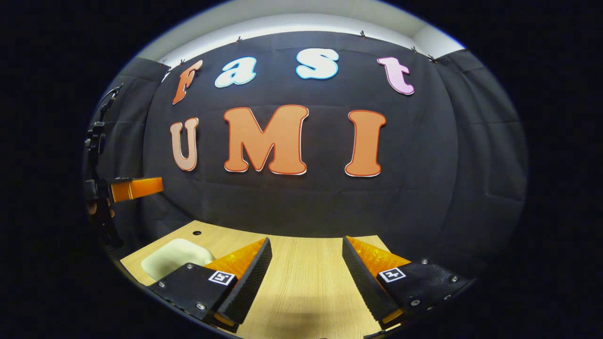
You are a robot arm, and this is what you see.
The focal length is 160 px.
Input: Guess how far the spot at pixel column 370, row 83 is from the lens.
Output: 48.0 cm
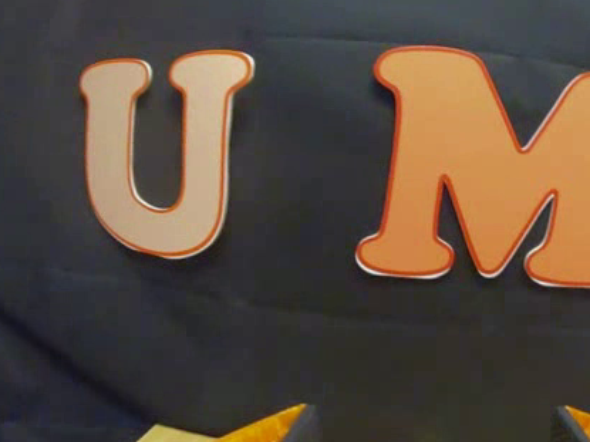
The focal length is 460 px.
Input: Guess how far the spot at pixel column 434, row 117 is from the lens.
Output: 46.5 cm
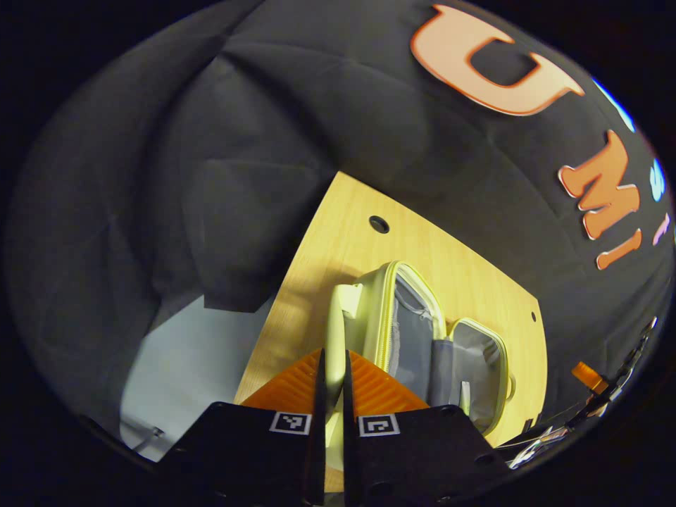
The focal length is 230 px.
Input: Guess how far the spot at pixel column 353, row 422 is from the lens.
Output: 6.3 cm
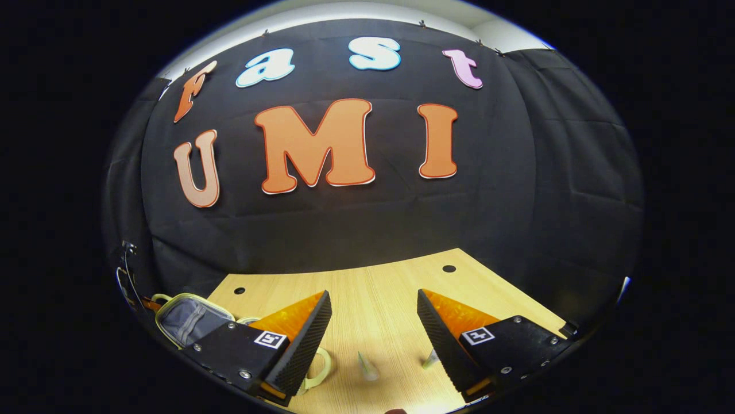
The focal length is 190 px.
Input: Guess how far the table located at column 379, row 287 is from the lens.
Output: 57.7 cm
